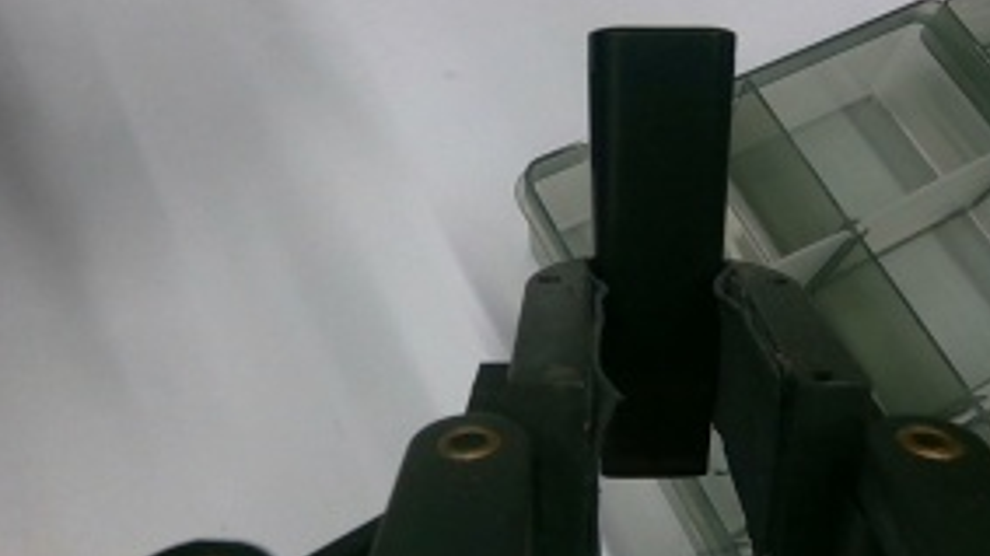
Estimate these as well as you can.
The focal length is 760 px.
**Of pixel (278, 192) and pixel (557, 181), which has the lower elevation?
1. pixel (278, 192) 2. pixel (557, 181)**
1

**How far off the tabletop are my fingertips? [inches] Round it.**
4 in.

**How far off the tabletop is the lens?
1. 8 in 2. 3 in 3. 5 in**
1

